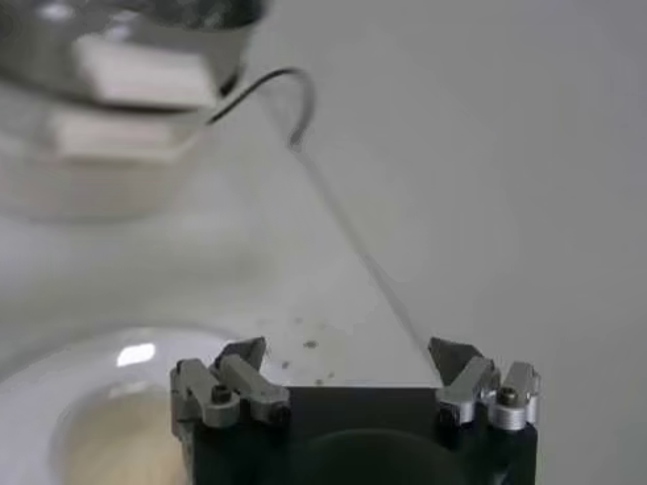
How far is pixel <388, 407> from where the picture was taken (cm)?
15.2 cm
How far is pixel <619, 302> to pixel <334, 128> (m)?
0.396 m
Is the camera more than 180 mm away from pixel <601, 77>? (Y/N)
Y
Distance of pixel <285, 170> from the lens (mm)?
517 mm
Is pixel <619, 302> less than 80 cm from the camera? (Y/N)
Y
